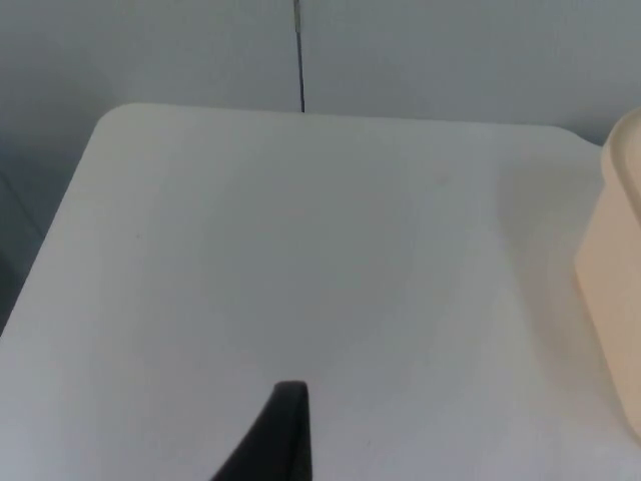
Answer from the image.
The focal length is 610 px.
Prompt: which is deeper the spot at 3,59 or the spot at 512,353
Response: the spot at 3,59

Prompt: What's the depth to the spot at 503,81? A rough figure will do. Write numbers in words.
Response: six hundred eight millimetres

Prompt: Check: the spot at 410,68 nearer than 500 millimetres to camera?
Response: no

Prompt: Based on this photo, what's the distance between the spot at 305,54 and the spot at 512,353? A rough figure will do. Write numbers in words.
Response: three hundred thirty-nine millimetres

